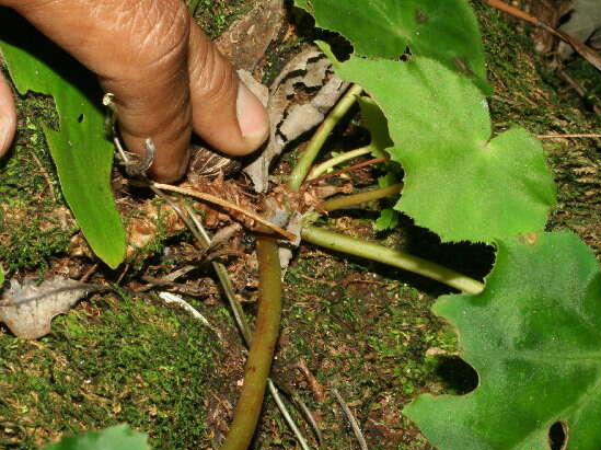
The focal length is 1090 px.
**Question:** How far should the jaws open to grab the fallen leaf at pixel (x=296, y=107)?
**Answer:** Somewhere near 2.1 cm.

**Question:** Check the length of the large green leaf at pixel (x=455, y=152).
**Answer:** I'd guess 6.9 cm.

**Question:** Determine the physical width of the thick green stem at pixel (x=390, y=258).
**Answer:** Just about 0.4 cm.

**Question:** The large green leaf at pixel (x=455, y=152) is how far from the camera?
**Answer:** It's about 27.2 cm away.

